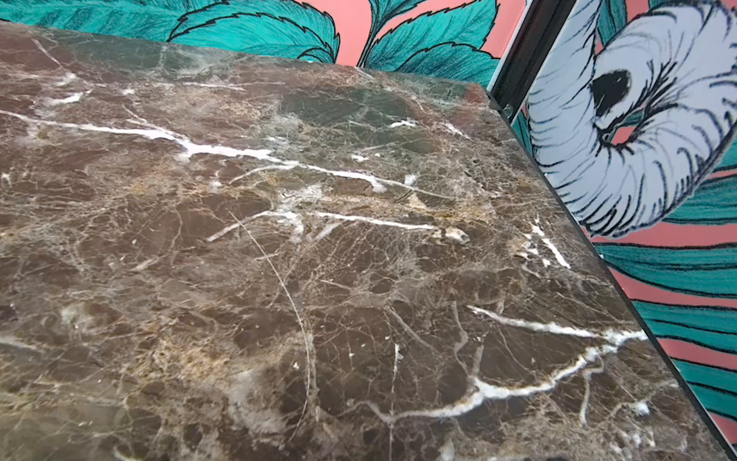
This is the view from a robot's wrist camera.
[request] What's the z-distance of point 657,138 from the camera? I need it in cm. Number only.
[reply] 31.3
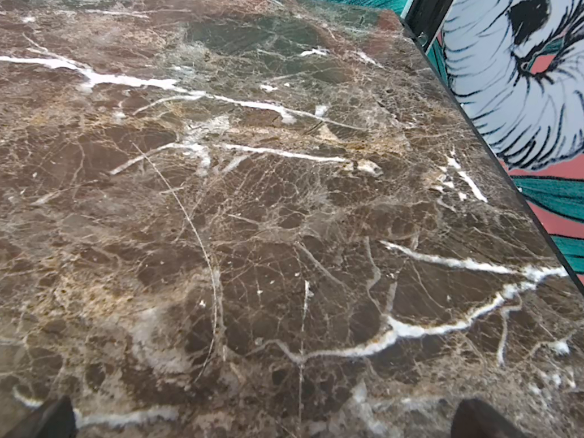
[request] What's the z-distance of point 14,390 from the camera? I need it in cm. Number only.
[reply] 13.5
